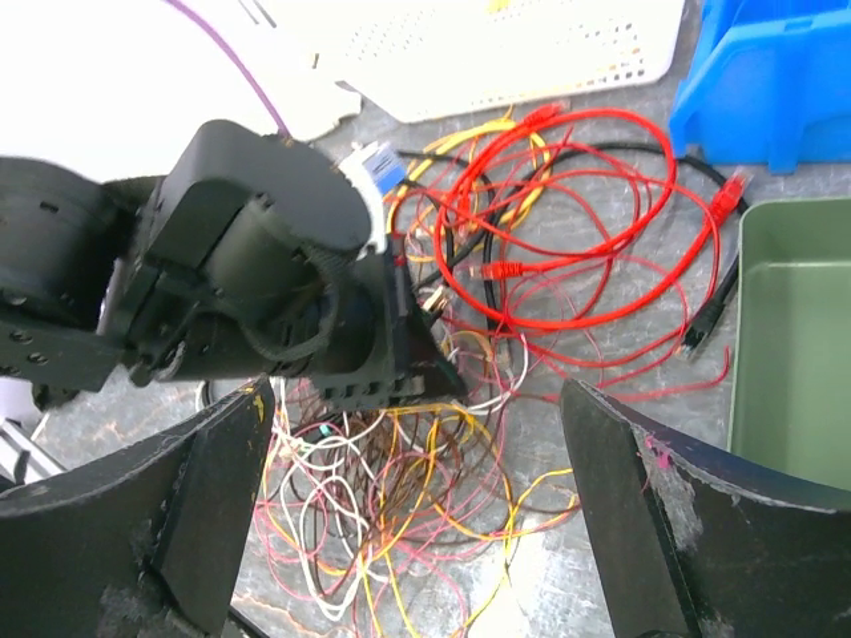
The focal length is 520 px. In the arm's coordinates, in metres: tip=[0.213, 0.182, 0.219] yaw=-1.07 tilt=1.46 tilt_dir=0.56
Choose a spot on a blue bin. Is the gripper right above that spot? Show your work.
Blue bin: pixel (763, 99)
Where the gripper would land: (584, 526)
Error right in the image ≈ 0.160 m
Error up in the image ≈ 0.211 m
Image right, in the arm's axes = (cos(yaw), sin(yaw)) = (cos(-1.07), sin(-1.07)) = (0.480, -0.877)
Image up, in the arm's axes = (-sin(yaw), cos(yaw)) = (0.877, 0.480)
Move = error right × image right + error up × image up = 0.160 × (0.480, -0.877) + 0.211 × (0.877, 0.480) = (0.262, -0.039) m
New position = tip + move = (0.213, 0.182) + (0.262, -0.039) = (0.475, 0.143) m
Distance to move = √(0.262² + (-0.039)²) = 0.265 m
Lined up (within 0.02 m)? 0.265 ≥ 0.02, so no
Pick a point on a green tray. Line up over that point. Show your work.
Green tray: pixel (790, 424)
Where the gripper would land: (584, 526)
Error right in the image ≈ 0.119 m
Error up in the image ≈ 0.040 m
Image right, in the arm's axes = (cos(yaw), sin(yaw)) = (cos(-1.07), sin(-1.07)) = (0.480, -0.877)
Image up, in the arm's axes = (-sin(yaw), cos(yaw)) = (0.877, 0.480)
Move = error right × image right + error up × image up = 0.119 × (0.480, -0.877) + 0.040 × (0.877, 0.480) = (0.092, -0.085) m
New position = tip + move = (0.213, 0.182) + (0.092, -0.085) = (0.305, 0.097) m
Distance to move = √(0.092² + (-0.085)²) = 0.125 m
Lined up before the move (within 0.02 m)? 0.125 ≥ 0.02, so no
